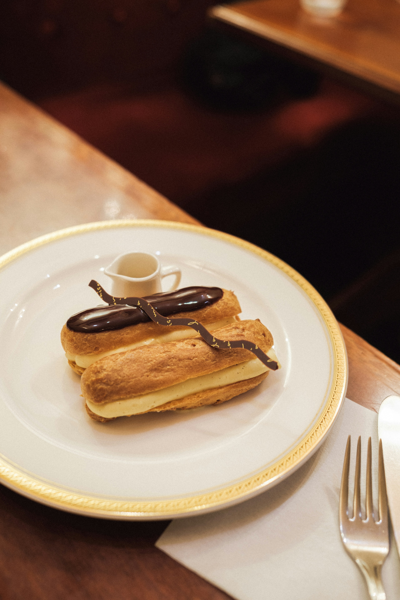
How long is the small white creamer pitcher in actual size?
My estimate is 4.9 cm.
